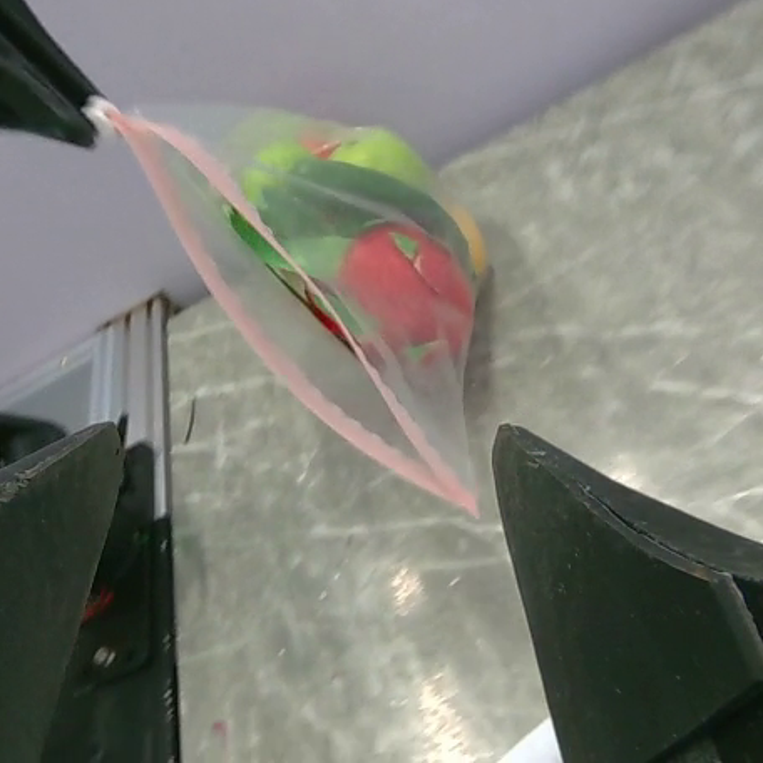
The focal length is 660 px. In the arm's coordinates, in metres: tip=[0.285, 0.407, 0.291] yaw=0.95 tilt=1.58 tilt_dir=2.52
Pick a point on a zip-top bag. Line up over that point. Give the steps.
Zip-top bag: pixel (348, 286)
Going straight down, the gripper lands at: (562, 706)
Gap right in the picture: about -0.050 m
Gap up in the picture: about 0.198 m
Picture right, in the arm's axes = (cos(yaw), sin(yaw)) = (cos(0.95), sin(0.95)) = (0.582, 0.813)
Picture up, in the arm's axes = (-sin(yaw), cos(yaw)) = (-0.813, 0.582)
Move = gap right * picture right + gap up * picture up = -0.050 * (0.582, 0.813) + 0.198 * (-0.813, 0.582) = (-0.190, 0.075) m
New position = tip + move = (0.285, 0.407) + (-0.190, 0.075) = (0.095, 0.482) m
Length of the move = sqrt((-0.190)^2 + 0.075^2) = 0.204 m
Lined up already (within 0.02 m)? 0.204 >= 0.02, so no
